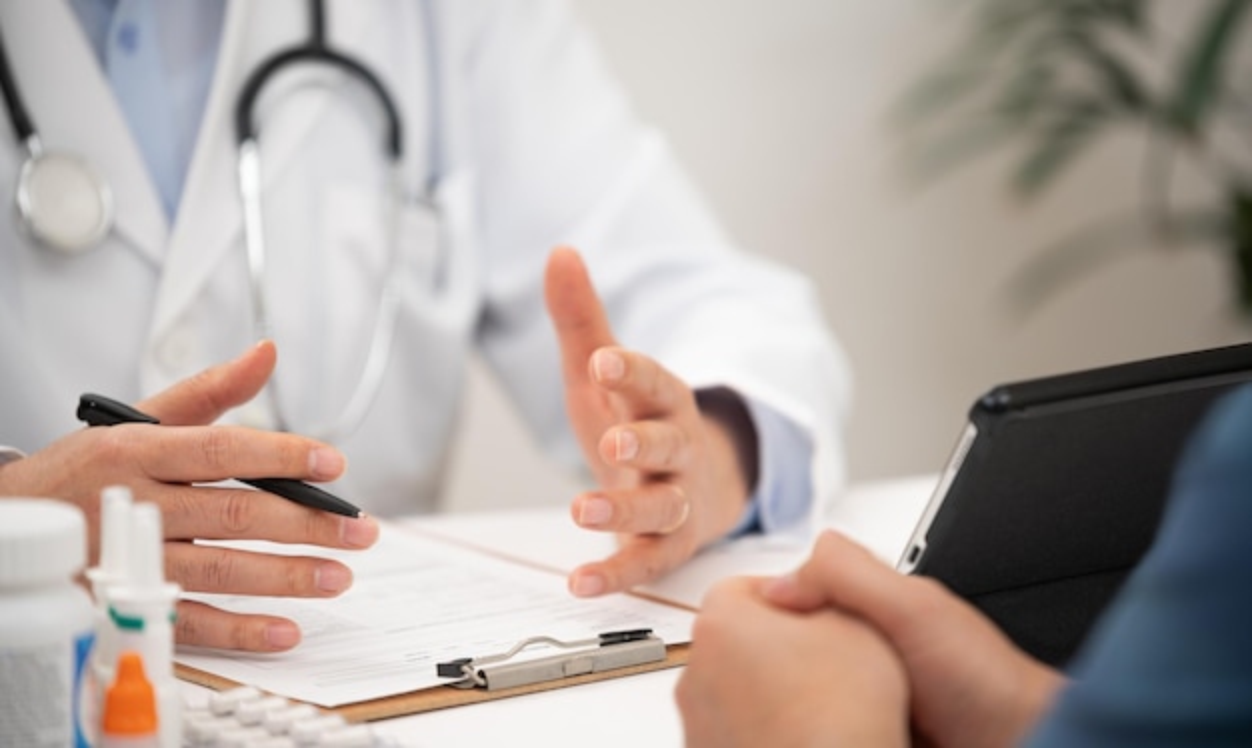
What's the z-distance of the clipboard metal clip seen at [557, 663] from the camera? Roughly is fine. around 903 millimetres
Who is nearer to the camera, the white paper form seen at [421, 619] or the stethoscope chest piece seen at [65, 203]? the white paper form
Which one is less deep in the scene, the black pen seen at [271, 485] or the nasal spray bottle seen at [105, 583]? the nasal spray bottle
How far back from the lens is the clipboard seen at [491, 659]? Roughly is fine. around 900 millimetres
